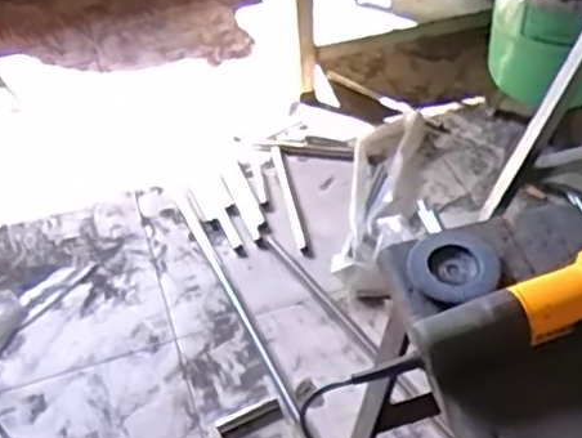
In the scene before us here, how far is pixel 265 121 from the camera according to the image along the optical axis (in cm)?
153.6

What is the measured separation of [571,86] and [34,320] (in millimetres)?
895

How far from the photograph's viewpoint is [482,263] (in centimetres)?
82.0

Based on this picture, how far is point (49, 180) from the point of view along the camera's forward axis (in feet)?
4.760

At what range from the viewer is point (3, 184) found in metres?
1.437

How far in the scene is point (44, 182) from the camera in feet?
4.734

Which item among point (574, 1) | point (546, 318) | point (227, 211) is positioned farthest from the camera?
point (227, 211)

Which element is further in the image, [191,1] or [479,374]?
[191,1]

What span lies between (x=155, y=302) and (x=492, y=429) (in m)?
0.711

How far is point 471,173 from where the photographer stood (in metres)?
1.447

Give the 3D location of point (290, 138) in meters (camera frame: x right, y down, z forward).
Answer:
(-0.001, -0.159, 1.517)

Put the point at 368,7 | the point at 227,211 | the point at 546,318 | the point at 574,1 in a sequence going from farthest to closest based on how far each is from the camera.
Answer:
1. the point at 368,7
2. the point at 227,211
3. the point at 574,1
4. the point at 546,318

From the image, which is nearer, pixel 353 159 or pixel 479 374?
pixel 479 374

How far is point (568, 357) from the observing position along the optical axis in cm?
72.6

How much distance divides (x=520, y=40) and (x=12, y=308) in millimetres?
980

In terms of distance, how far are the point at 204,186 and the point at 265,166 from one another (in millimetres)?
124

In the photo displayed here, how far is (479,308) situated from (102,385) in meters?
0.673

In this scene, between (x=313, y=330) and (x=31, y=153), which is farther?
(x=31, y=153)

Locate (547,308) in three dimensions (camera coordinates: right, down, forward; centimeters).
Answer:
(24.1, 8.4, 71.8)

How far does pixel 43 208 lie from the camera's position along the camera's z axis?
142.0 cm

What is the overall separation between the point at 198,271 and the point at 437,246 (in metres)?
0.579

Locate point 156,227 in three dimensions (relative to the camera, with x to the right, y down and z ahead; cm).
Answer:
(-24.4, 1.5, 140.9)

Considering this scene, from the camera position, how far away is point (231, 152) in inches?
58.91
